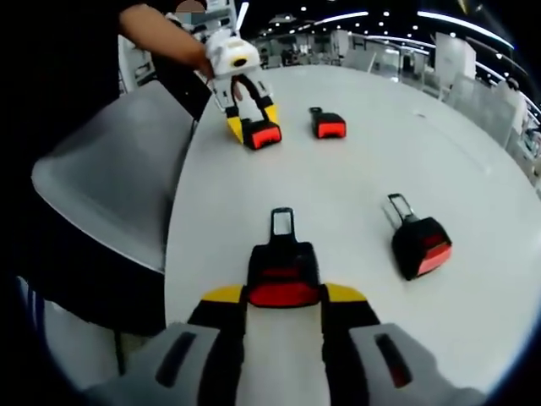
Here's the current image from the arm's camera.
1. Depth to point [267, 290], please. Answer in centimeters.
10.7 centimeters.
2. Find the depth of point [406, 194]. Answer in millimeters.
171 millimeters.
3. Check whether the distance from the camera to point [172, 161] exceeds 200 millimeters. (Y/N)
Y.
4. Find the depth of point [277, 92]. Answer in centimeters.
52.5 centimeters.
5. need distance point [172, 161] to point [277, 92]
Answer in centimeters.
43.7 centimeters.
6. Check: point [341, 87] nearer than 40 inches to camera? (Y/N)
Y.
